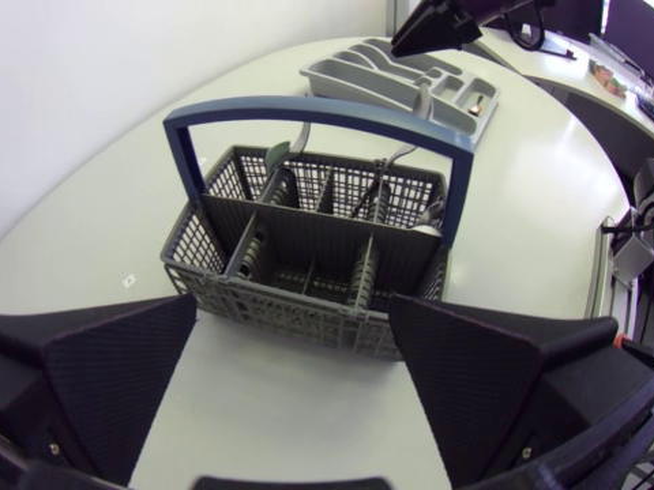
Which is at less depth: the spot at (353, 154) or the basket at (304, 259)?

basket at (304, 259)

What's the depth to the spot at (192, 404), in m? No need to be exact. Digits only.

0.26

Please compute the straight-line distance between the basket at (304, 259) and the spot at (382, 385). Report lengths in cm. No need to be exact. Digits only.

15

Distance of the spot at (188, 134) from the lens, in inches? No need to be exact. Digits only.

8

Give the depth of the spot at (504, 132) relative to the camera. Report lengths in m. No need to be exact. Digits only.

0.50

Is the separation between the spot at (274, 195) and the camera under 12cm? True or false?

false

